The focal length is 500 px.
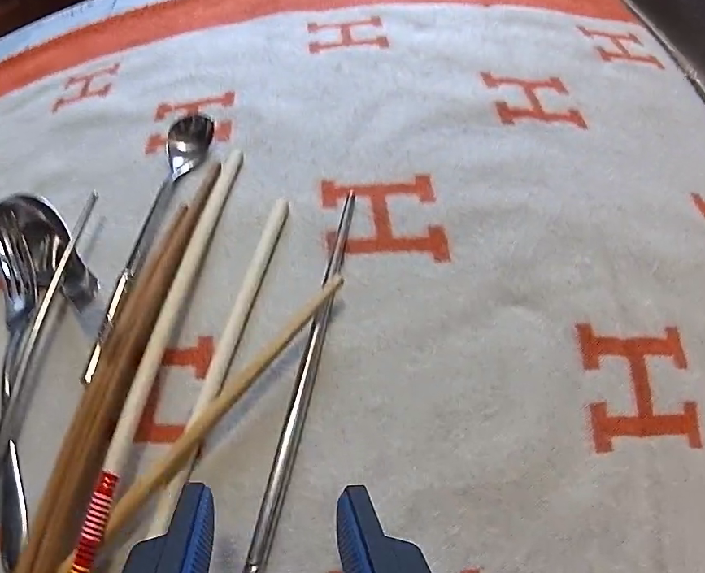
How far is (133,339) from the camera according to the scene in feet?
0.56

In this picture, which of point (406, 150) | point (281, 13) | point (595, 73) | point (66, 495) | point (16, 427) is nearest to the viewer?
point (66, 495)

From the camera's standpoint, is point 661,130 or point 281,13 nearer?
point 661,130

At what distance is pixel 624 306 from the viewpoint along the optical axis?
0.548 ft

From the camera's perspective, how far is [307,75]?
0.25 metres

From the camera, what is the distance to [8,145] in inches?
10.65

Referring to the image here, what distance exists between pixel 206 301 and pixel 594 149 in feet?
0.61

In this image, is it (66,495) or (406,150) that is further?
(406,150)

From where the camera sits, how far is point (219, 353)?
166 millimetres

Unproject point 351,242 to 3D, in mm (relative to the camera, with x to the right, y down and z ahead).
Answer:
(0, -17, 190)

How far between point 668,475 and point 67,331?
0.769 feet

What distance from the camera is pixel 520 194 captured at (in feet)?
0.65

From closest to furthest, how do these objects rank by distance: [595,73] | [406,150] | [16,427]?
[16,427]
[406,150]
[595,73]

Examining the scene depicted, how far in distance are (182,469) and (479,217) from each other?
0.14m

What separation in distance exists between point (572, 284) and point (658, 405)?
0.05 metres

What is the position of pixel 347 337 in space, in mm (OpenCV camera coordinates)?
(-2, 17, 169)

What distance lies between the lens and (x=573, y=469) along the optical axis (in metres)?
0.14

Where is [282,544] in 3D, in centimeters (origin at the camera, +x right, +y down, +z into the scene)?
(-1.9, 7.7, 13.3)

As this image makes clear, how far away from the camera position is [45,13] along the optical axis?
28.93 inches

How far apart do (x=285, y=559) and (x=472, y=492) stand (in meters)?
0.06

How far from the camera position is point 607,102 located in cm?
23.0

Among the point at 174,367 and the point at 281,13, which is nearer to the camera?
the point at 174,367

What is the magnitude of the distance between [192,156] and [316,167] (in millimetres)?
60
